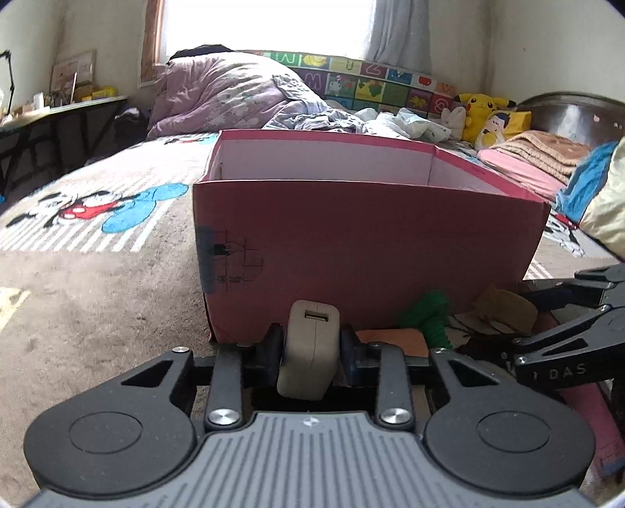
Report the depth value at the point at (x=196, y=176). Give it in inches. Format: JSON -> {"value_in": 19.5}
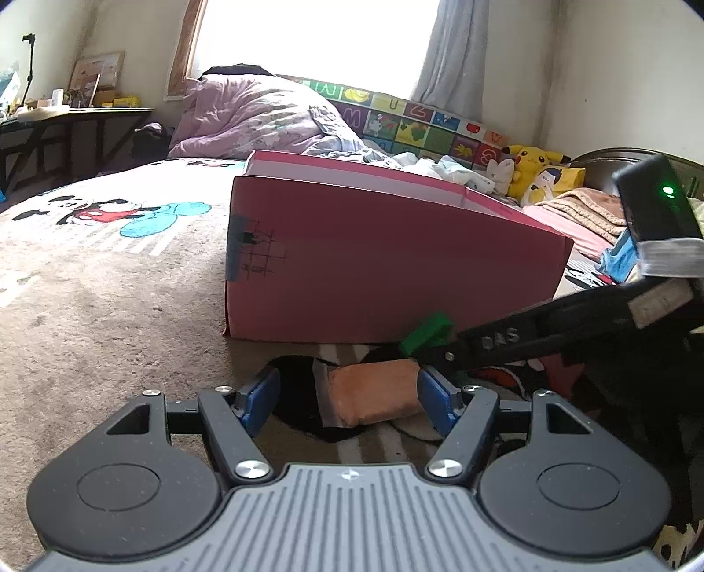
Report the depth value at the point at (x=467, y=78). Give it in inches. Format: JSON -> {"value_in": 58.8}
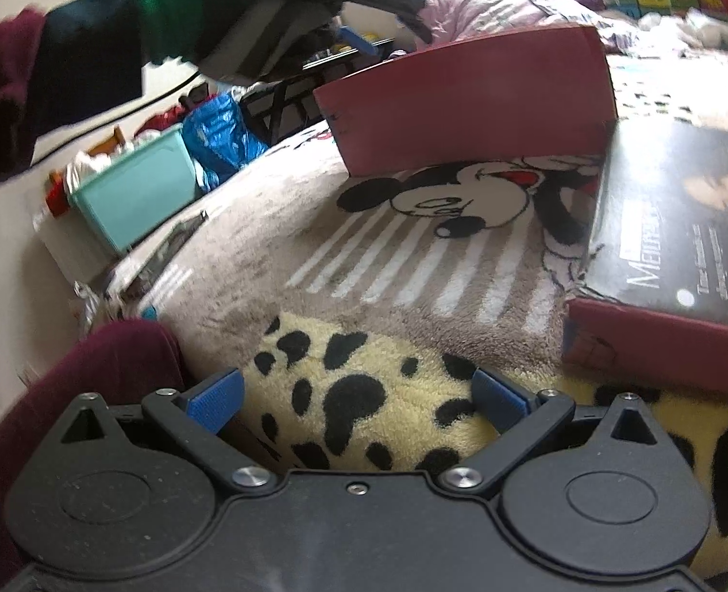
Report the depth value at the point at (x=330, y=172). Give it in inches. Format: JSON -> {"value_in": 16.6}
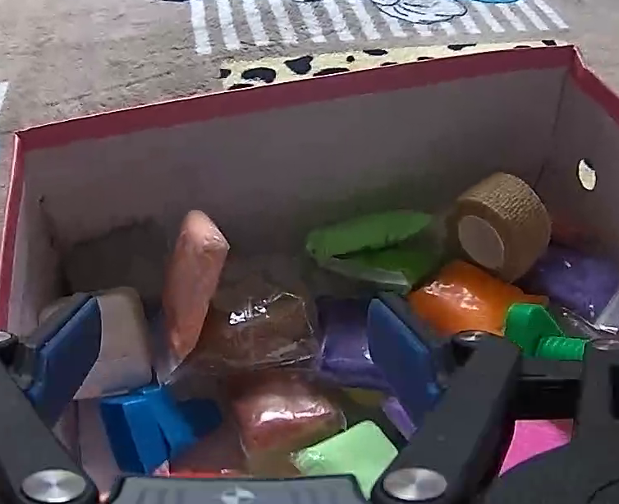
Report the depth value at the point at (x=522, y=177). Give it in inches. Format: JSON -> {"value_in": 13.4}
